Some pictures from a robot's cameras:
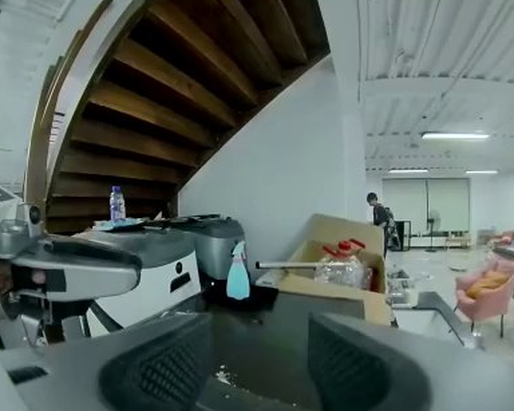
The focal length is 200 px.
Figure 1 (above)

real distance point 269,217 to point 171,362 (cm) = 171
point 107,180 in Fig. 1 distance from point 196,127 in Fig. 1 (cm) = 91
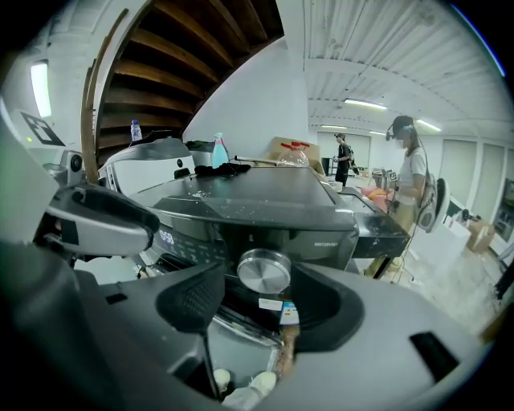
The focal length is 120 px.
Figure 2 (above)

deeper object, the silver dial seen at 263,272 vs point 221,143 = point 221,143
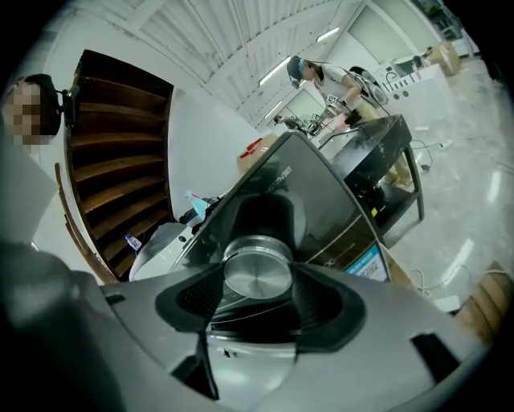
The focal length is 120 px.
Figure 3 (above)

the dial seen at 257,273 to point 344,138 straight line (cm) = 109
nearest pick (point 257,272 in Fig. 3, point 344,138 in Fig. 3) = point 257,272 in Fig. 3
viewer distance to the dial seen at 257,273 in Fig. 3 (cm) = 9
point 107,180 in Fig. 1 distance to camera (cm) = 154
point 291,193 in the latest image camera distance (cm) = 9
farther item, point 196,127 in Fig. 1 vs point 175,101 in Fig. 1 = point 196,127 in Fig. 1
